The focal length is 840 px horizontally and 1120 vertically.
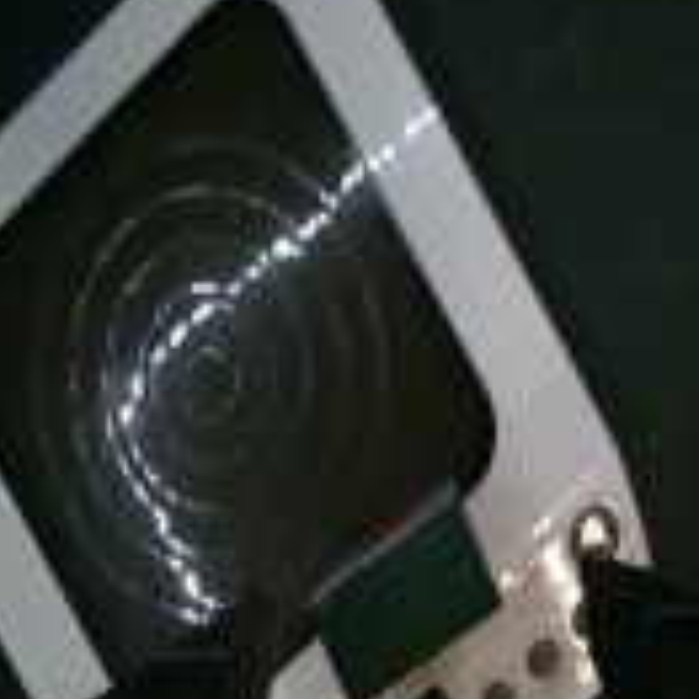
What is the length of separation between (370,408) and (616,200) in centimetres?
9.0

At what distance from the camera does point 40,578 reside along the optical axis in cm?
24.7

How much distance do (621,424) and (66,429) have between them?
0.167 m

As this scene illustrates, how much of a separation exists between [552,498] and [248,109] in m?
0.120

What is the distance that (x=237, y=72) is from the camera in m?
0.250

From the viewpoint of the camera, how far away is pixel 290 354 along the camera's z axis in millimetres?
244

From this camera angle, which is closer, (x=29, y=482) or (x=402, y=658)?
(x=402, y=658)

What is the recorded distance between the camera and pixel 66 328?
254 millimetres

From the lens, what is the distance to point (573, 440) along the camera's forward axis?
22.5cm

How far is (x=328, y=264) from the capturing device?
243mm

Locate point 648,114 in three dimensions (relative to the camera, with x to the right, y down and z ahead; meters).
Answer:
(0.091, -0.054, 0.257)

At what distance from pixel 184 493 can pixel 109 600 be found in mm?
33

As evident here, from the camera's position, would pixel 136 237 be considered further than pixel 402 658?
Yes

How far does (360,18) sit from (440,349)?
0.240 feet

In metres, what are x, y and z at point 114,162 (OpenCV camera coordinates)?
(-0.068, -0.040, 0.253)

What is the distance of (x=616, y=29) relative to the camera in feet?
0.852

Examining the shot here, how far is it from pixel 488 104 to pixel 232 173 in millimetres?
79

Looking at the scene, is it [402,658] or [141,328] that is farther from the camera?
[141,328]

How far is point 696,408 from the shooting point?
250 mm

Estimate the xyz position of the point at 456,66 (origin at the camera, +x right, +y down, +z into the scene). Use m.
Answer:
(0.033, -0.064, 0.264)

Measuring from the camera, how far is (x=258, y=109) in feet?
0.815
